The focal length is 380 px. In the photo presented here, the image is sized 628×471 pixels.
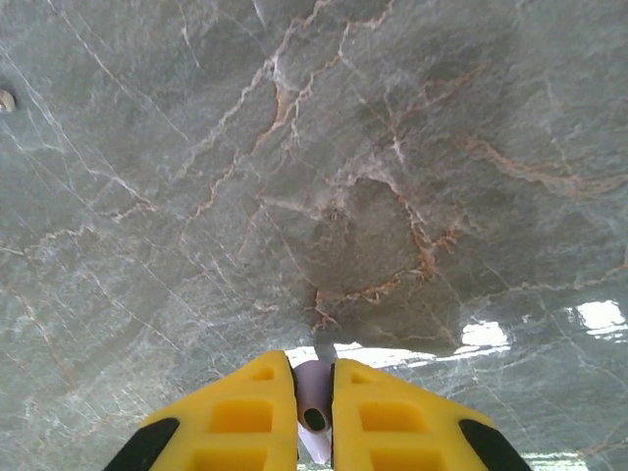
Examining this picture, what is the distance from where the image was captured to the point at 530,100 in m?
0.074

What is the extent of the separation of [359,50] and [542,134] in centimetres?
4.0

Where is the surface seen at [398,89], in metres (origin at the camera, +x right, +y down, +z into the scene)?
(0.017, -0.030, 0.079)

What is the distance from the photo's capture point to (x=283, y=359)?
88 millimetres

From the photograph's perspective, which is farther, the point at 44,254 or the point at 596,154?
the point at 44,254

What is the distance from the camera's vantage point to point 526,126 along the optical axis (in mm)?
75

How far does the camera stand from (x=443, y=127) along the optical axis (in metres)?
0.079

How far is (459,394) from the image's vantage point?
0.099 metres

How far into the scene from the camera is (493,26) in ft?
0.234

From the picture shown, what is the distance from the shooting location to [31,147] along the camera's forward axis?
11.0cm

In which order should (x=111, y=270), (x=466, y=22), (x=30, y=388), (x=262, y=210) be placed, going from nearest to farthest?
1. (x=466, y=22)
2. (x=262, y=210)
3. (x=111, y=270)
4. (x=30, y=388)

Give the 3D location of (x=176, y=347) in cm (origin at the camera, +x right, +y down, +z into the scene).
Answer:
(-4.5, 3.7, 12.1)

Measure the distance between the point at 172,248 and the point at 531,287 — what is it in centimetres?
9.3

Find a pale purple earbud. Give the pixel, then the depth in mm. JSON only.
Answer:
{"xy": [314, 397], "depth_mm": 87}

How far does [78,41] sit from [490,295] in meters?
0.118

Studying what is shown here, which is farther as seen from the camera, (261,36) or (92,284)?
(92,284)

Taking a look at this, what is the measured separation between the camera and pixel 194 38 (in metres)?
0.087

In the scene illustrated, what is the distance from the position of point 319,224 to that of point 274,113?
0.028m
